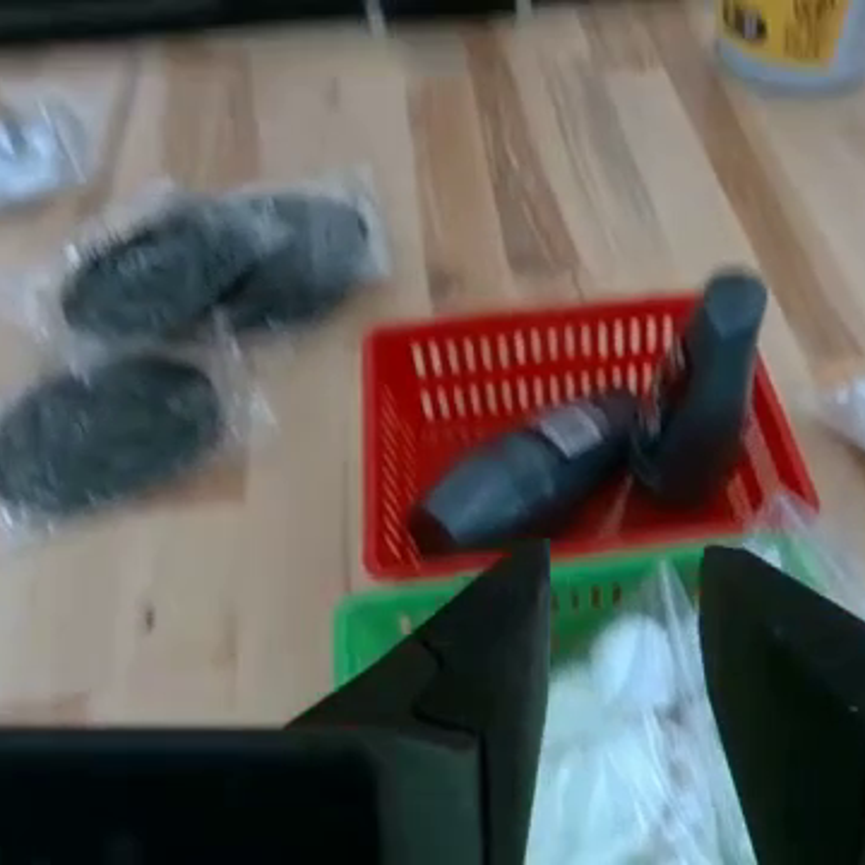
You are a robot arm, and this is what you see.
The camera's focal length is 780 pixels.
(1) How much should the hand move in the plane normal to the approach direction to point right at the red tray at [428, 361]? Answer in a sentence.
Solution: The alignment correction needed for the red tray at [428, 361] in the gripper frame is 62 mm left and 29 mm down.
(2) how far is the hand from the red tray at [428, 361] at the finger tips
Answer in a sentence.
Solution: The distance separating the red tray at [428, 361] from the fingertips is 230 mm.
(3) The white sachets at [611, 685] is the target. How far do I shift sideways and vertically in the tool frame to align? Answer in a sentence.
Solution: The sideways and vertical offset from the gripper's axis to the white sachets at [611, 685] is 7 mm right and 94 mm down.
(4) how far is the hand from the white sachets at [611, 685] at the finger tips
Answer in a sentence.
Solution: The distance separating the white sachets at [611, 685] from the fingertips is 132 mm.
